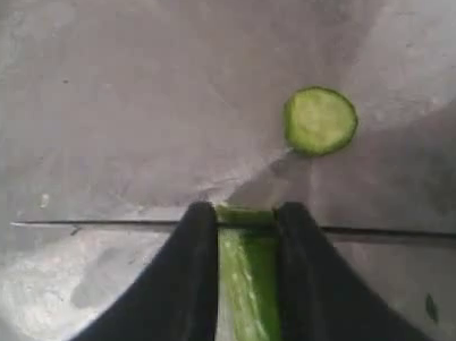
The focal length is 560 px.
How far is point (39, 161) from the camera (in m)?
0.17
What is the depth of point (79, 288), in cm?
16.2
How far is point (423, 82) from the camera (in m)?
0.18
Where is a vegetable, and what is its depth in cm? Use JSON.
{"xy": [319, 117], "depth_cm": 17.2}
